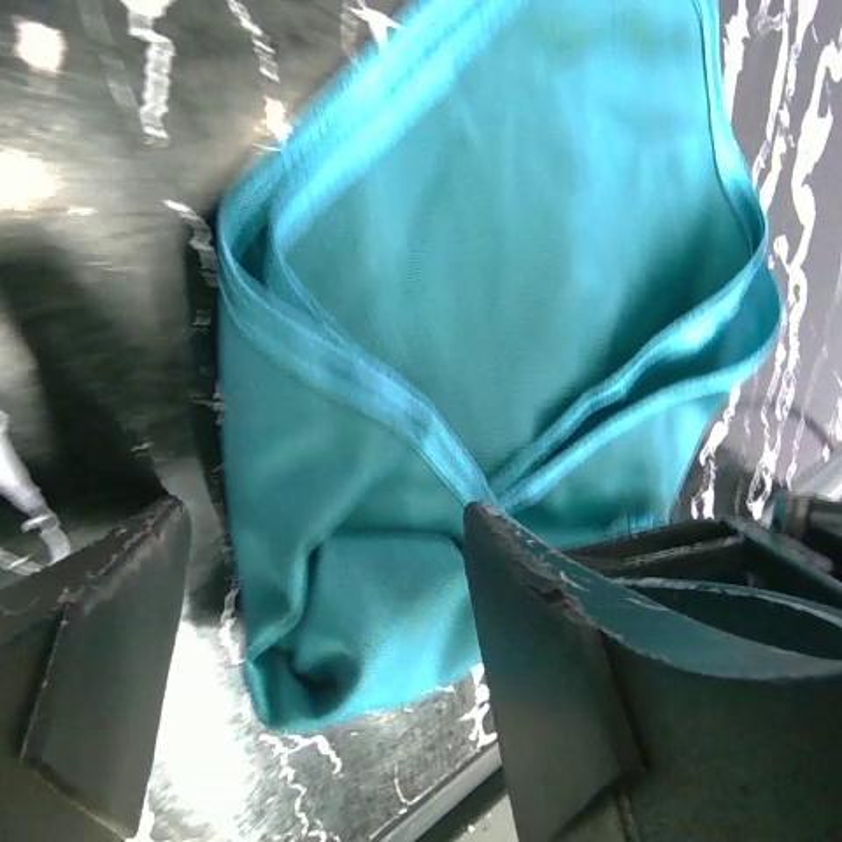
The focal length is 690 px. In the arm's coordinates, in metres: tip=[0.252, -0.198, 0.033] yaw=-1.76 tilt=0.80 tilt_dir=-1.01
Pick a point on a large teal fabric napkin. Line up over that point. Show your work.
Large teal fabric napkin: at (502, 297)
Spot straight below the gripper: (308, 501)
Error right in the image ≈ 0.076 m
Error up in the image ≈ 0.037 m
Image right, in the arm's axes = (cos(yaw), sin(yaw)) = (cos(-1.76), sin(-1.76)) = (-0.188, -0.982)
Image up, in the arm's axes = (-sin(yaw), cos(yaw)) = (0.982, -0.188)
Move = error right * image right + error up * image up = 0.076 * (-0.188, -0.982) + 0.037 * (0.982, -0.188) = (0.022, -0.082) m
Target = tip + move = (0.252, -0.198) + (0.022, -0.082) = (0.274, -0.280) m
Length of the move = sqrt(0.022^2 + (-0.082)^2) = 0.085 m
Lined up to begin with (within 0.02 m)? 0.085 >= 0.02, so no
